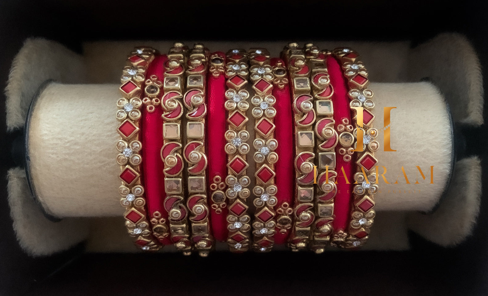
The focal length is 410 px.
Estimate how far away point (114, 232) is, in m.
0.190
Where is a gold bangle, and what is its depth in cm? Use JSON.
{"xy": [197, 149], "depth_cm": 13.1}
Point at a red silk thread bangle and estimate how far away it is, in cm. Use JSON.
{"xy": [152, 154], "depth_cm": 13.5}
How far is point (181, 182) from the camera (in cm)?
13.3
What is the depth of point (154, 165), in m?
0.135
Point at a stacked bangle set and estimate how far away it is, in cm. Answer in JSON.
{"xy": [246, 148], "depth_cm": 13.1}
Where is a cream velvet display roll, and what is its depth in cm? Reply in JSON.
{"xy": [96, 170], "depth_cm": 14.2}
